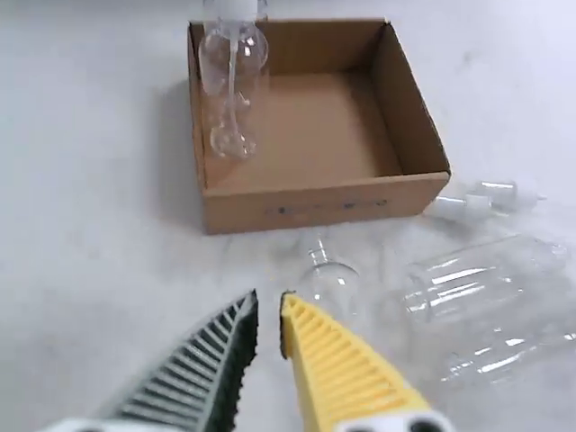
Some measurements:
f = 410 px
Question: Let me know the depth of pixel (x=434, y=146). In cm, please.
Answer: 27.2 centimetres.

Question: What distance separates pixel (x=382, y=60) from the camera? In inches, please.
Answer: 13.0 inches.

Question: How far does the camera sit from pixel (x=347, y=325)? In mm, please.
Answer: 253 millimetres.

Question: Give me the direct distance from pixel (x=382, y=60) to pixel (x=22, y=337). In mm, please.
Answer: 315 millimetres.

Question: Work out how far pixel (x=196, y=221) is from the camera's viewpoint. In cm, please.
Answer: 27.1 centimetres.

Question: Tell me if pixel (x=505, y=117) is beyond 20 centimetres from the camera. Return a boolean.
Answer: True

